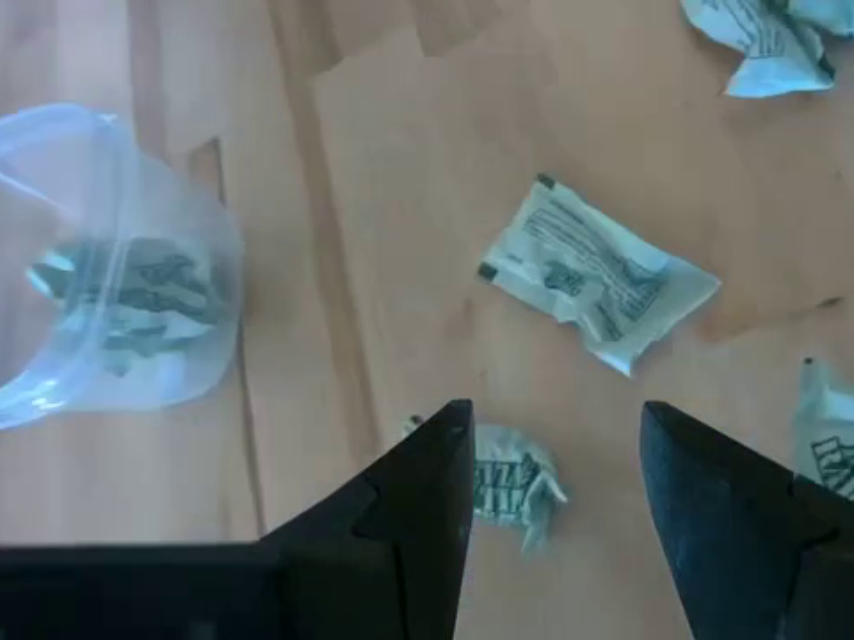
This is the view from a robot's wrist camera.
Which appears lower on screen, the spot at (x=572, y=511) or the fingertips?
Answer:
the spot at (x=572, y=511)
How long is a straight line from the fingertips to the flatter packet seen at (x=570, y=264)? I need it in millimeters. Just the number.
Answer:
52
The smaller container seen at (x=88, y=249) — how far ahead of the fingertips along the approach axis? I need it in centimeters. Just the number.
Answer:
4.3
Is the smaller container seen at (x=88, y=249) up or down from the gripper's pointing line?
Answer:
up
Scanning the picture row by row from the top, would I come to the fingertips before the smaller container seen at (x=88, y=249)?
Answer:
no
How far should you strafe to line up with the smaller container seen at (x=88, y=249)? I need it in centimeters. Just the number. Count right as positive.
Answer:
-11.5
